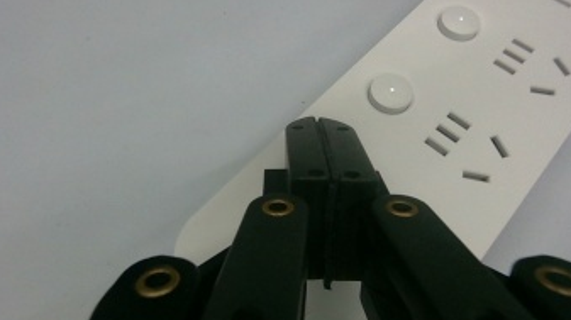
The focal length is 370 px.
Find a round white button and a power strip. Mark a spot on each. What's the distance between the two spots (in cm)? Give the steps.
Round white button: at (390, 92), depth ≈ 12.1 cm
Power strip: at (473, 93), depth ≈ 12.2 cm
Offset across the image ≈ 2.8 cm
Depth offset = 12.2 − 12.1 = 0.1 cm
Total distance = √(offset across the image² + depth offset²) = √(2.8² + 0.1²) = 2.8 cm
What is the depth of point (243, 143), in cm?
15.0
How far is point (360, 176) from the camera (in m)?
0.079
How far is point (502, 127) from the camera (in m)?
0.116
